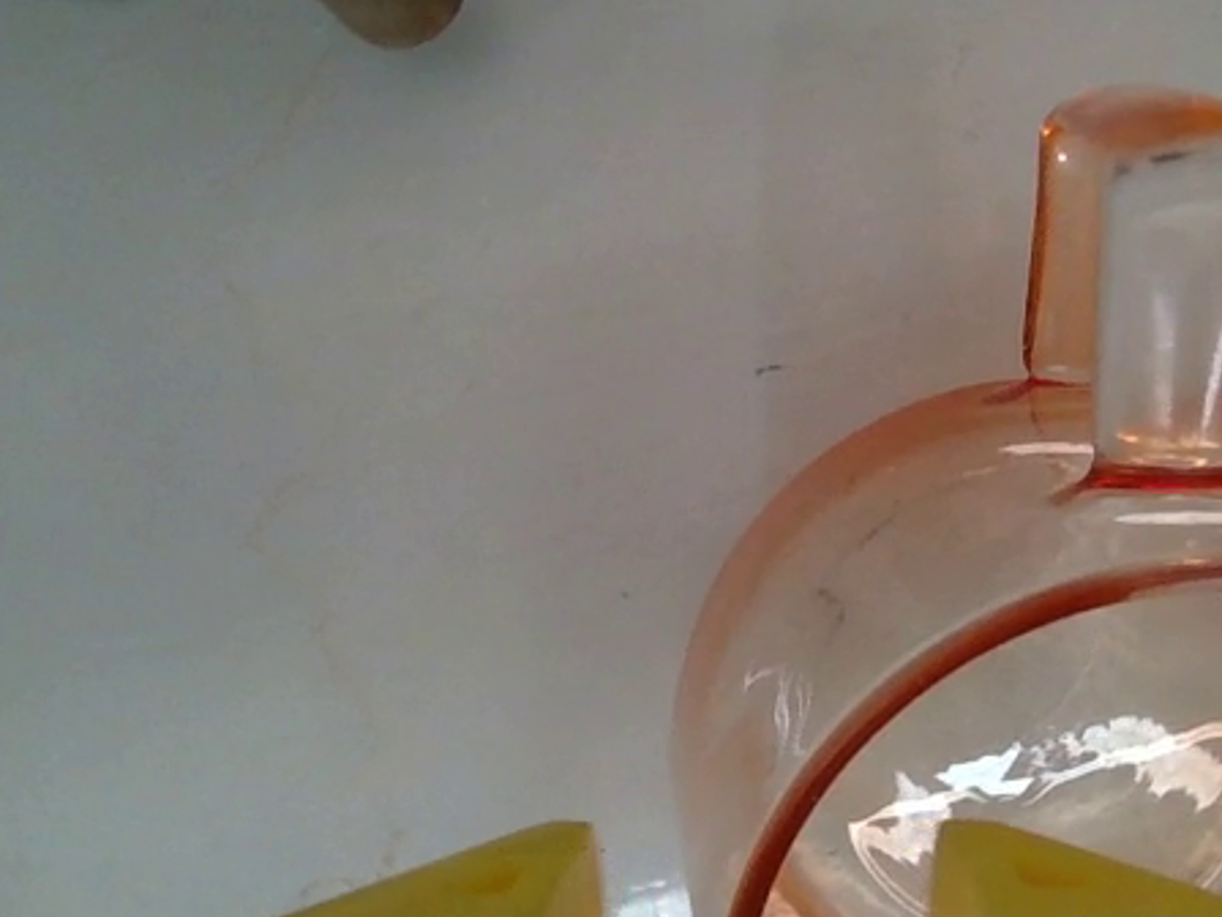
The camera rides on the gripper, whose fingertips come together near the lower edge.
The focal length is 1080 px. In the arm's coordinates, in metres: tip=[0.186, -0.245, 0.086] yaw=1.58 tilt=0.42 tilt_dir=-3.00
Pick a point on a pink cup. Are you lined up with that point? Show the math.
Pink cup: pixel (1021, 727)
Spot straight below the gripper: (791, 696)
Error right in the image ≈ 0.034 m
Error up in the image ≈ -0.006 m
Image right, in the arm's axes = (cos(yaw), sin(yaw)) = (cos(1.58), sin(1.58)) = (-0.009, 1.000)
Image up, in the arm's axes = (-sin(yaw), cos(yaw)) = (-1.000, -0.009)
Move = error right × image right + error up × image up = 0.034 × (-0.009, 1.000) + (-0.006) × (-1.000, -0.009) = (0.006, 0.034) m
Goal = tip + move = (0.186, -0.245) + (0.006, 0.034) = (0.192, -0.211) m
Distance to move = √(0.006² + 0.034²) = 0.035 m
Lined up (within 0.02 m)? 0.035 ≥ 0.02, so no
